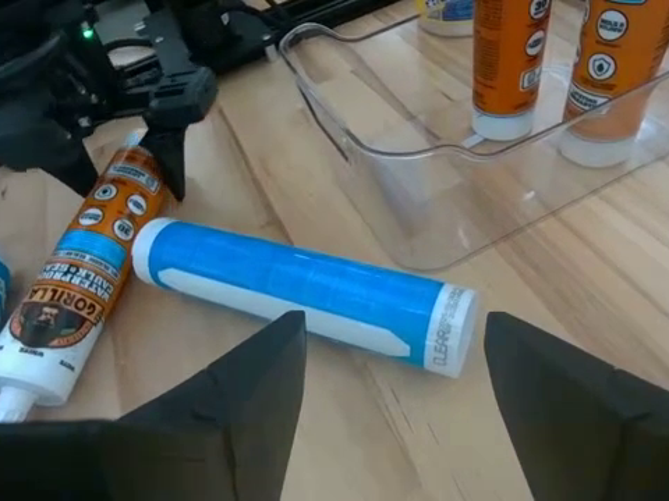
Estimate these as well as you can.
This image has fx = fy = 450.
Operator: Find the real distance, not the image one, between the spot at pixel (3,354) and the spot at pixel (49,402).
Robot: 4.2 cm
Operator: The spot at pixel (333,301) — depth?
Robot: 24.1 cm
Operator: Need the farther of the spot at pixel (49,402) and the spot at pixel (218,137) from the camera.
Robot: the spot at pixel (218,137)
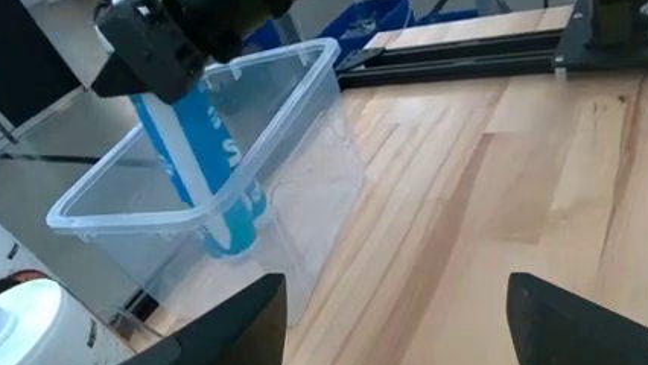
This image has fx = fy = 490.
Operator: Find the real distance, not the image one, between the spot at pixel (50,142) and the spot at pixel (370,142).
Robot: 411.5 cm
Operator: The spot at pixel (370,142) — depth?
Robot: 59.6 cm
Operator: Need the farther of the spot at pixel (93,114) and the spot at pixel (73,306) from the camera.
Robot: the spot at pixel (93,114)
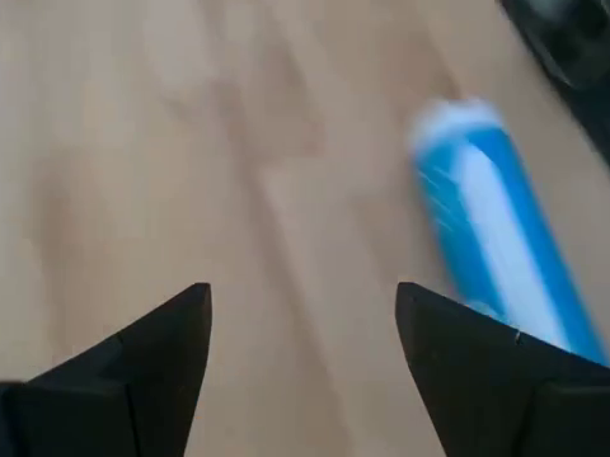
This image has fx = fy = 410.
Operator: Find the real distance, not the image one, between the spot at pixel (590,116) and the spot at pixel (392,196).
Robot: 13.2 cm
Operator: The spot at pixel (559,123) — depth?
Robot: 26.9 cm
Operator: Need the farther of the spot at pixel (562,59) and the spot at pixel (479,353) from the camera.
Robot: the spot at pixel (562,59)
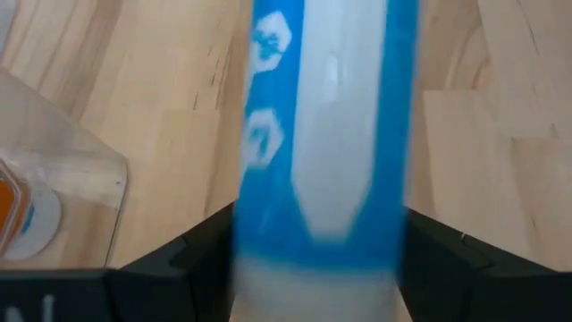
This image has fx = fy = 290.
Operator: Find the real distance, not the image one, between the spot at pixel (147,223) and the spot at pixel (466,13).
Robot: 27.3 cm
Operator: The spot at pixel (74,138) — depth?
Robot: 21.9 cm
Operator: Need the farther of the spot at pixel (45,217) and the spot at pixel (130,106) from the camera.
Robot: the spot at pixel (130,106)
